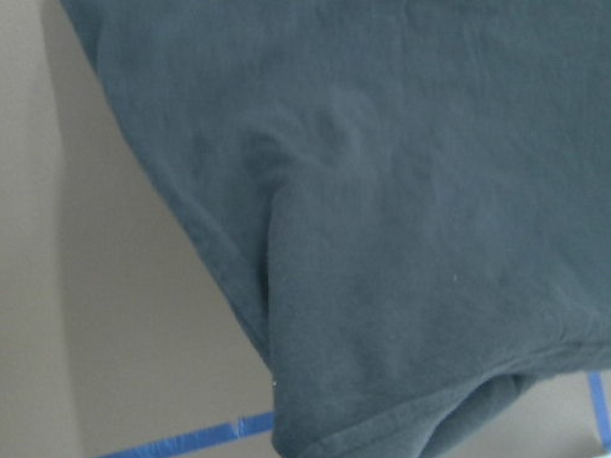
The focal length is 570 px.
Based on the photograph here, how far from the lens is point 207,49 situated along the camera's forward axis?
0.273m

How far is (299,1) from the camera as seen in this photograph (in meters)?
0.289

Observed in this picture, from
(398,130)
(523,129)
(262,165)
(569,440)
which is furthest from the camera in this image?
(569,440)

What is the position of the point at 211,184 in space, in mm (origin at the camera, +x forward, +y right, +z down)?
(253, -42, -20)

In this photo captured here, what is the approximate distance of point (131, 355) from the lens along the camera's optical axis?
292 mm

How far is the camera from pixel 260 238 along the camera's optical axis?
0.242 m

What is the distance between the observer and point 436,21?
305 millimetres

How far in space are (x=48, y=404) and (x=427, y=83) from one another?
9.77 inches

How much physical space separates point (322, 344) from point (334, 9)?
0.591 ft

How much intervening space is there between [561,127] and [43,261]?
277mm

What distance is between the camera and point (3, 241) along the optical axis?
285 millimetres

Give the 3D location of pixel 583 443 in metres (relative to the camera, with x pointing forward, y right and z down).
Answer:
(0.337, 0.164, 0.127)

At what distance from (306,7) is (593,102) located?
0.539ft

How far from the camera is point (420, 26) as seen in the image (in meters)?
0.302

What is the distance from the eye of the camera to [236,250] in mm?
242

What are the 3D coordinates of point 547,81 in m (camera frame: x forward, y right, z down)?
(0.308, 0.132, -0.080)

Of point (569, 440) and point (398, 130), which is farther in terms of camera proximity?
point (569, 440)

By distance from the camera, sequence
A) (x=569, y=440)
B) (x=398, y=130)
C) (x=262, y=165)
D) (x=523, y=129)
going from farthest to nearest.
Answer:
(x=569, y=440)
(x=523, y=129)
(x=398, y=130)
(x=262, y=165)

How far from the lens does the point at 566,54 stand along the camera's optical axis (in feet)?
1.038

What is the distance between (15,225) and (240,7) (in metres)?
0.157

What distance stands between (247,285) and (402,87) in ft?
0.426

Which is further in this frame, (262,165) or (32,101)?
(32,101)

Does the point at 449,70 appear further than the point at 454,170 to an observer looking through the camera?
Yes
